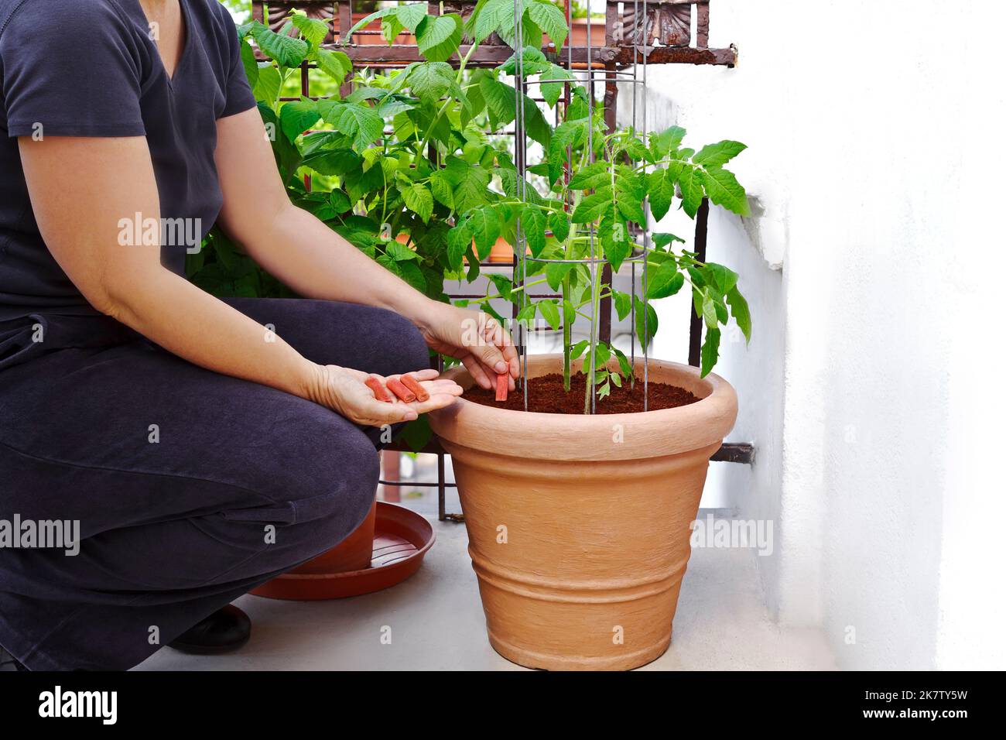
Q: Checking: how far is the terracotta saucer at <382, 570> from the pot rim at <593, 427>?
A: 1.7 ft
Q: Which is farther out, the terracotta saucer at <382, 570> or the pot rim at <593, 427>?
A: The terracotta saucer
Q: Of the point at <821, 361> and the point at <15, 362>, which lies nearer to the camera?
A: The point at <15, 362>
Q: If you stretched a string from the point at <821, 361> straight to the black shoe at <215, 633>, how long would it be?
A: 2.9 ft
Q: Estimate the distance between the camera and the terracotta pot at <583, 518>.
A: 6.5 ft
